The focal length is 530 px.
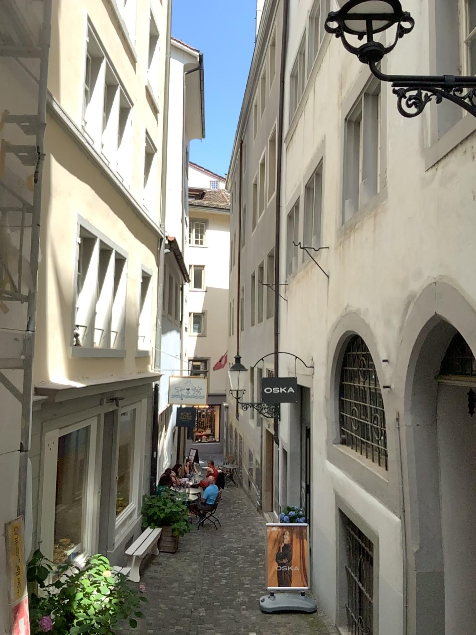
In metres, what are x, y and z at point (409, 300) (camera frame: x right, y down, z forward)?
(1.40, -0.13, 4.38)

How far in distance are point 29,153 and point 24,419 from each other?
1.55m

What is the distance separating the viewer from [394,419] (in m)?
4.70

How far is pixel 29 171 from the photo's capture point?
2930mm

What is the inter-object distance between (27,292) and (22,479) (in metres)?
1.12

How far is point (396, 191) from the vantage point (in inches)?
185

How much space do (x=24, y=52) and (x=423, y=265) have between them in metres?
3.09

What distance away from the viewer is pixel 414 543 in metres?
4.52

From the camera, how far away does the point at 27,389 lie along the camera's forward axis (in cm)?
324

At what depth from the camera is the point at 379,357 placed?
4.94 metres

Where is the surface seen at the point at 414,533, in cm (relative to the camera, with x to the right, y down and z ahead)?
(149, 185, 452)

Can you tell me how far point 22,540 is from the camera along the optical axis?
320 centimetres

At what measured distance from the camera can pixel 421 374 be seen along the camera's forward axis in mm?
4449

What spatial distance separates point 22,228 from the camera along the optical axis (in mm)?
2998

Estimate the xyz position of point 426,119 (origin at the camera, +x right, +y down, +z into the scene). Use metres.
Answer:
(1.45, -1.52, 4.10)
